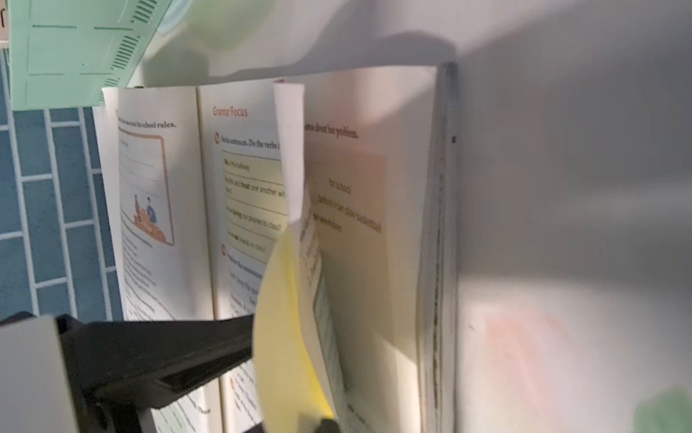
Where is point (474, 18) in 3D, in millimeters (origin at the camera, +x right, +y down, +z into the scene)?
(32, -47, 122)

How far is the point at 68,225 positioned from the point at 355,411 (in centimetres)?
55.9

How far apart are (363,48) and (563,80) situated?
0.218 feet

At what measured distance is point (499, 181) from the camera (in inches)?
4.89

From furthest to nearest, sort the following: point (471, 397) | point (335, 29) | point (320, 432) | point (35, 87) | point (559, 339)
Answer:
1. point (35, 87)
2. point (335, 29)
3. point (471, 397)
4. point (559, 339)
5. point (320, 432)

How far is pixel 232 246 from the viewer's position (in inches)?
8.91

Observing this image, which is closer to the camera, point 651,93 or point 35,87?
point 651,93

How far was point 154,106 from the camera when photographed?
258mm

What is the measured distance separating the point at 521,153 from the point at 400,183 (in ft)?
0.11

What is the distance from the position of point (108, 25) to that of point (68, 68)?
70mm

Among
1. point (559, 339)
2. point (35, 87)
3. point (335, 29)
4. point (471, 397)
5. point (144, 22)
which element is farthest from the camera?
point (35, 87)

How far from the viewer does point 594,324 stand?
0.11 m

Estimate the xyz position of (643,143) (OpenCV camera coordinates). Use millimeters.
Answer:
(57, -14, 99)

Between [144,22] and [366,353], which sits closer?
[366,353]

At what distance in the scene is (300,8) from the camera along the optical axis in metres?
0.18

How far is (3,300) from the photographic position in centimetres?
54.7

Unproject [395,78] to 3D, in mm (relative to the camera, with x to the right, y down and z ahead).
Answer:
(14, -37, 135)

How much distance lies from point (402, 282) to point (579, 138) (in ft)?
0.19

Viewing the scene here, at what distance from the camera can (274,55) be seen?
0.20 m

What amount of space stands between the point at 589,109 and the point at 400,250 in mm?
58

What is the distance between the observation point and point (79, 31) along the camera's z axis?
285 mm

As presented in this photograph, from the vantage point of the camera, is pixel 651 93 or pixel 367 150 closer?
pixel 651 93

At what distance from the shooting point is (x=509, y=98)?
0.12 m
